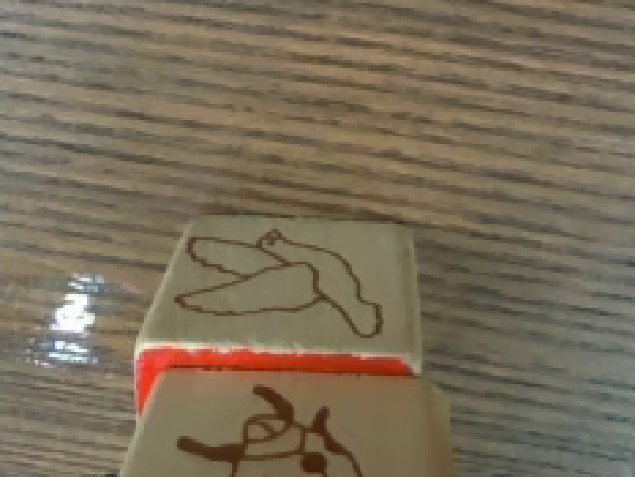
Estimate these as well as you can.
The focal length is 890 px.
### how about the point at (213,418), is it farther than 11 cm from the camera
No

### does the camera sit more than 6 cm from the point at (31,143)
Yes

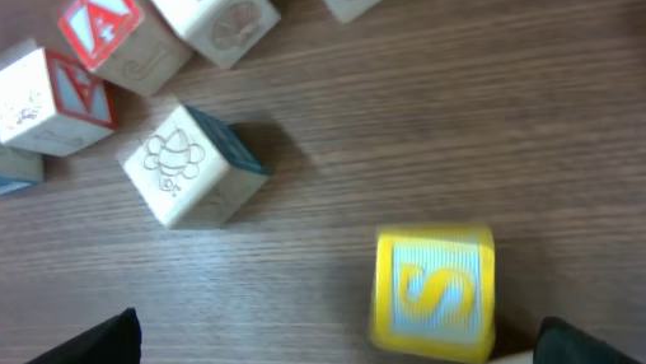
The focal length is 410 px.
### how about the point at (148,302), is it farther than 8 cm from the camera
Yes

### does the camera sit more than 9.1 cm from the point at (336,166)
Yes

